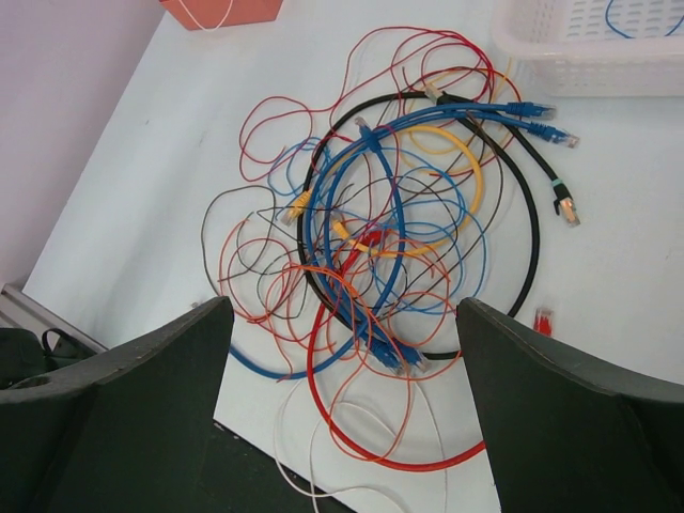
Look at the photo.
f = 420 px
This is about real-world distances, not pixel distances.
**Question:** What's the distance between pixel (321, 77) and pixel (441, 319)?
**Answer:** The segment joining pixel (321, 77) and pixel (441, 319) has a length of 13.7 in.

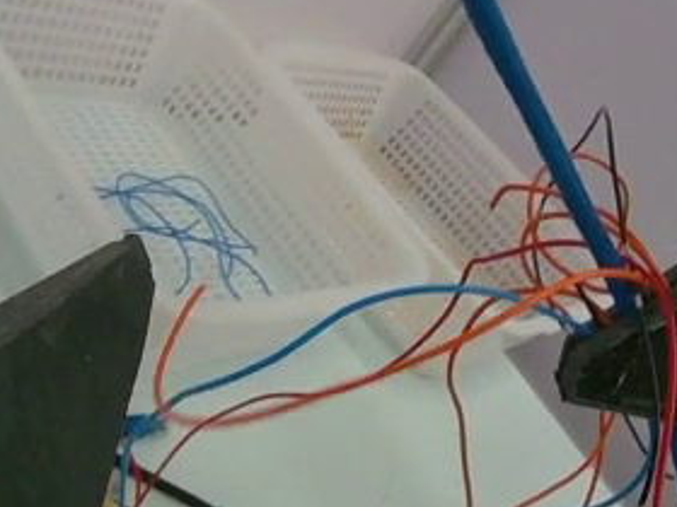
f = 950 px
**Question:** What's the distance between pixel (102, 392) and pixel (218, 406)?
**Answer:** The segment joining pixel (102, 392) and pixel (218, 406) has a length of 19.9 in.

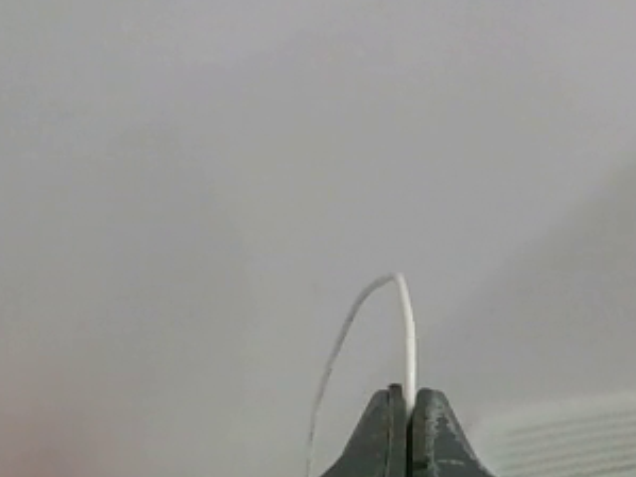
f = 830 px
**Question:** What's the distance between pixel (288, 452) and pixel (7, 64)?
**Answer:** The segment joining pixel (288, 452) and pixel (7, 64) has a length of 17.1 in.

